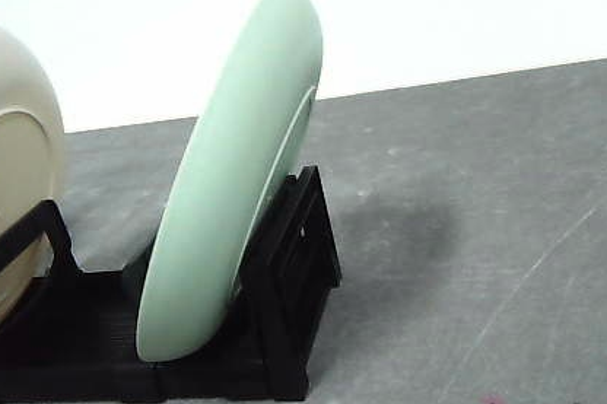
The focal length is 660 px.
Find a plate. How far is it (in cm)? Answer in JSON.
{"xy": [242, 146], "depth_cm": 25.0}
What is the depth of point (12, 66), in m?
0.35
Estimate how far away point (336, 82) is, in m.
0.76
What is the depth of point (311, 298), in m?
0.37
